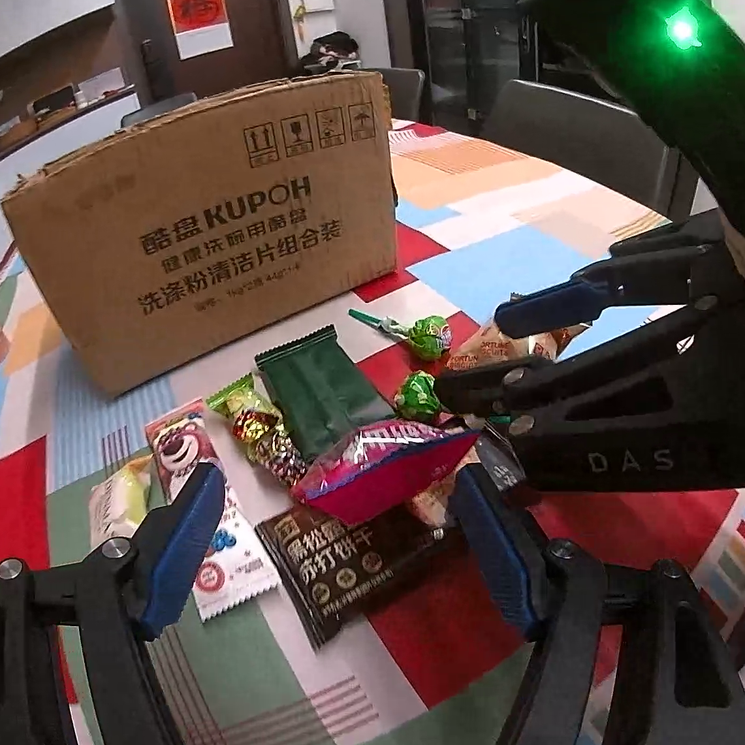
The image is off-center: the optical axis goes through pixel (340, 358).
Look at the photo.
Query: Estimate the offset from the camera to the black biscuit pack in centimetres, expressed along x right, y down, z forward.
Result: (0.2, 7.7, 13.9)
Query: Give the position of the pink packet in the camera frame (x right, y down, z forward), in centimetres.
Result: (1.3, 3.1, 11.7)
